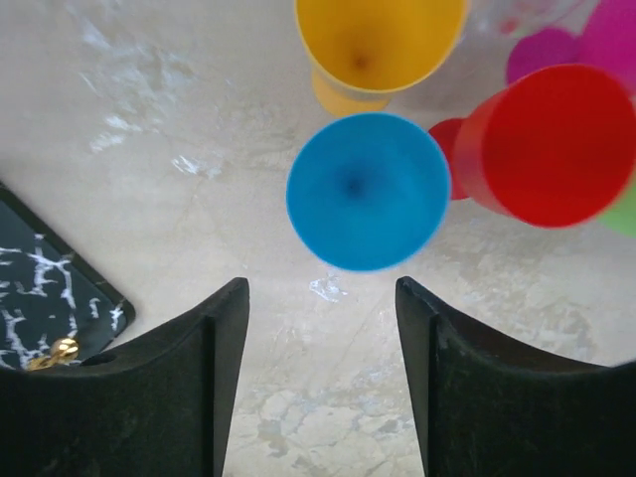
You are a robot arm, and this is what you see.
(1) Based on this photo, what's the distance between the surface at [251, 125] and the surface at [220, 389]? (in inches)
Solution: 11.3 inches
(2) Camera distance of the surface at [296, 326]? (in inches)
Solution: 15.4 inches
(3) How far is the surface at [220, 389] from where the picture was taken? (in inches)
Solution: 4.3 inches
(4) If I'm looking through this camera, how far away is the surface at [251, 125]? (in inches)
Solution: 13.9 inches
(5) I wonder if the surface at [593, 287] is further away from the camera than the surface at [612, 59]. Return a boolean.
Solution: True
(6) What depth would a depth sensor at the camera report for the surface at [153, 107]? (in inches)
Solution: 13.7 inches
